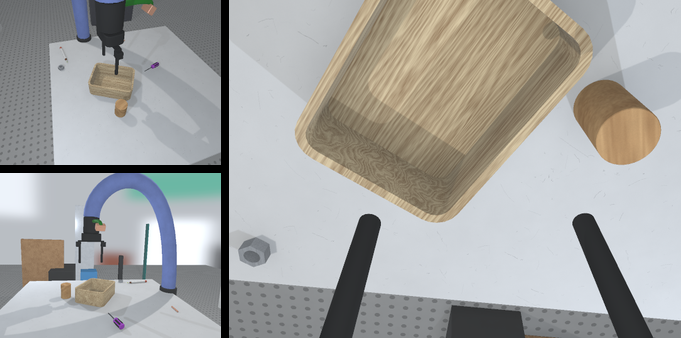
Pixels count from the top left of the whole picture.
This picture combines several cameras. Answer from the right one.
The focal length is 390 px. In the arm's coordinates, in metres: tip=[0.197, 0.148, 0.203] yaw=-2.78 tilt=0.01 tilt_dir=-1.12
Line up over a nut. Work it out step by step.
Nut: at (253, 256)
Going straight down, the gripper lands at: (467, 104)
Offset right in the picture ≈ -0.224 m
Offset up in the picture ≈ -0.168 m
Picture right, in the arm's axes = (cos(yaw), sin(yaw)) = (cos(-2.78), sin(-2.78)) = (-0.935, -0.354)
Picture up, in the arm's axes = (-sin(yaw), cos(yaw)) = (0.354, -0.935)
Move = offset right * picture right + offset up * picture up = -0.224 * (-0.935, -0.354) + (-0.168) * (0.354, -0.935) = (0.150, 0.236) m
New position = tip + move = (0.197, 0.148) + (0.150, 0.236) = (0.347, 0.384) m
Length of the move = sqrt(0.150^2 + 0.236^2) = 0.280 m
Lined up already (within 0.02 m)? 0.280 >= 0.02, so no
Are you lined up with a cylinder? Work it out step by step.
Cylinder: at (616, 123)
Going straight down, the gripper lands at: (467, 104)
Offset right in the picture ≈ 0.101 m
Offset up in the picture ≈ 0.008 m (measured parallel to the ground, though from here the point appears below the landing spot)
Picture right, in the arm's axes = (cos(yaw), sin(yaw)) = (cos(-2.78), sin(-2.78)) = (-0.935, -0.354)
Picture up, in the arm's axes = (-sin(yaw), cos(yaw)) = (0.354, -0.935)
Move = offset right * picture right + offset up * picture up = 0.101 * (-0.935, -0.354) + 0.008 * (0.354, -0.935) = (-0.092, -0.043) m
New position = tip + move = (0.197, 0.148) + (-0.092, -0.043) = (0.105, 0.105) m
Length of the move = sqrt((-0.092)^2 + (-0.043)^2) = 0.102 m
Lined up (within 0.02 m)? 0.102 >= 0.02, so no
